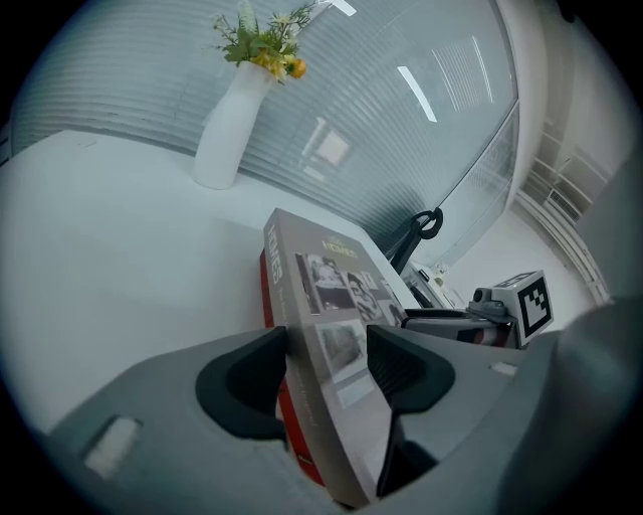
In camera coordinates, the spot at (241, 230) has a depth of 23 centimetres.
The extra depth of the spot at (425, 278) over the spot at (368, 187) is 50 centimetres.
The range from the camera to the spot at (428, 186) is 68 centimetres.
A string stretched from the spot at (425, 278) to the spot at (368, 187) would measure 93 centimetres.
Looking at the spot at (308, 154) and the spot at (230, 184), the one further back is the spot at (308, 154).
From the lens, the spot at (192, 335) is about 10 centimetres away.
